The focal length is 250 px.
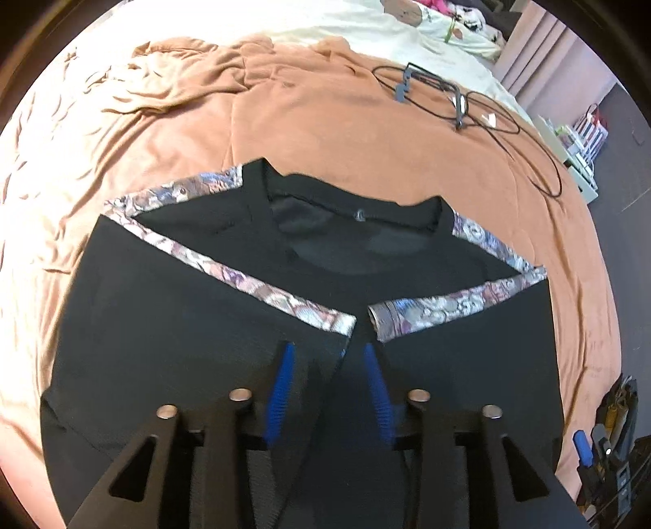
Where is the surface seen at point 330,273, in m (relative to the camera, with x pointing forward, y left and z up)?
(0.189, -0.002, 0.007)

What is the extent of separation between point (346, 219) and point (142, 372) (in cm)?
20.4

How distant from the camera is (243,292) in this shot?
0.555ft

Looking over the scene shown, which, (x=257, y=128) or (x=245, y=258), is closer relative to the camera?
(x=245, y=258)

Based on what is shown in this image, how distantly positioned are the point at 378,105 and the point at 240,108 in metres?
0.165

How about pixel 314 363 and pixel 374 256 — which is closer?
pixel 314 363

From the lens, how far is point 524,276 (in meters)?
0.227

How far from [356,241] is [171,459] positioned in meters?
0.191

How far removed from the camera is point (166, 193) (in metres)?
0.186

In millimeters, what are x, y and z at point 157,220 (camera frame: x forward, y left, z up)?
(175, 146, 53)

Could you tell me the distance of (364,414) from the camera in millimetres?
156

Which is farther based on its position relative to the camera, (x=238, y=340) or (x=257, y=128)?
(x=257, y=128)

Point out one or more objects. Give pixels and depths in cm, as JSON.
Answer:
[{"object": "black T-shirt", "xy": [244, 309], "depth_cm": 16.5}]

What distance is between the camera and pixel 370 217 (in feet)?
0.715

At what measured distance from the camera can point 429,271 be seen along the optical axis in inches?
8.14

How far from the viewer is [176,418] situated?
63 mm

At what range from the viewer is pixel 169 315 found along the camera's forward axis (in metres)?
0.152

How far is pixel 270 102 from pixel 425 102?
0.228 meters
